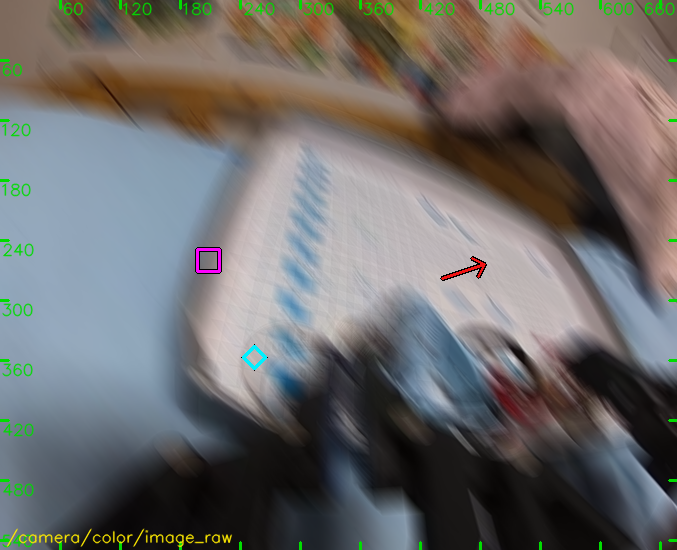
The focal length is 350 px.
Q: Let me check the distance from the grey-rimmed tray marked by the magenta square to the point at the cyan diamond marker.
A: ~4 cm
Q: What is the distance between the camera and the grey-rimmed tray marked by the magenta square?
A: ~13 cm
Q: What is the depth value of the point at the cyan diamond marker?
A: ~14 cm
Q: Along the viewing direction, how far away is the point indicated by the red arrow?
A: ~28 cm
